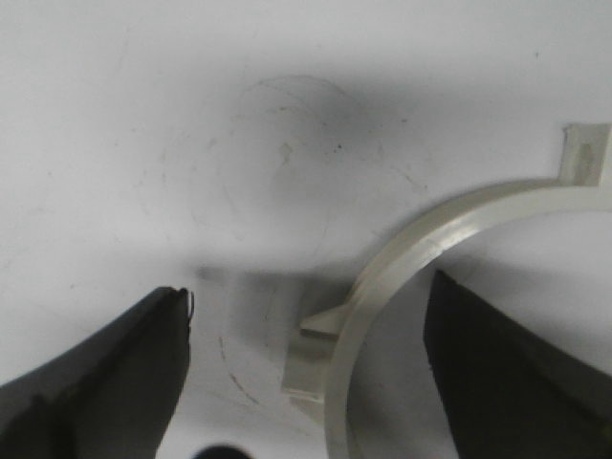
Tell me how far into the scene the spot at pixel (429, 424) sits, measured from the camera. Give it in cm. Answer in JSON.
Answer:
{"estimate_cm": 14.0}
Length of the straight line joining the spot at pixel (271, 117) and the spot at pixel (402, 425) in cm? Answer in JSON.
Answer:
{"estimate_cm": 9.9}
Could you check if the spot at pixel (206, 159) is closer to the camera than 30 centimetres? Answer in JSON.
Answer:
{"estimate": true}
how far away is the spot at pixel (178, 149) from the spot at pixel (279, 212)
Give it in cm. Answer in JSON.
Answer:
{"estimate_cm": 3.4}
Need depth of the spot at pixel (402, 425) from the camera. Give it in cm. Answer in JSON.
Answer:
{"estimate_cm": 14.1}
